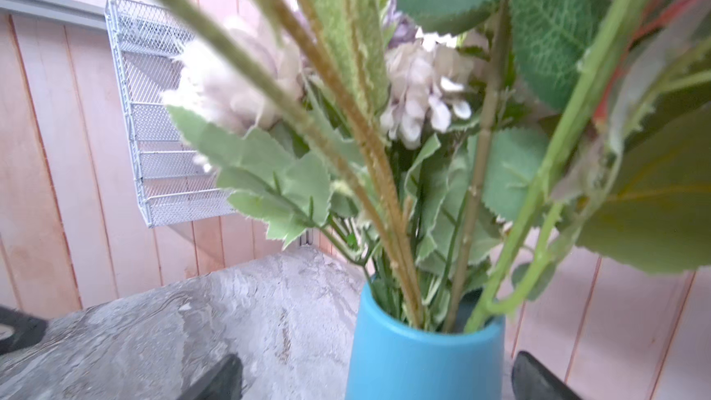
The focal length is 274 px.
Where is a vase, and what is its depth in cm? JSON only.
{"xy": [422, 395], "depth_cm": 11.2}
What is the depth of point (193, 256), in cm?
61.2
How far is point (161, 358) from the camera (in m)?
0.367
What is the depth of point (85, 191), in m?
0.474
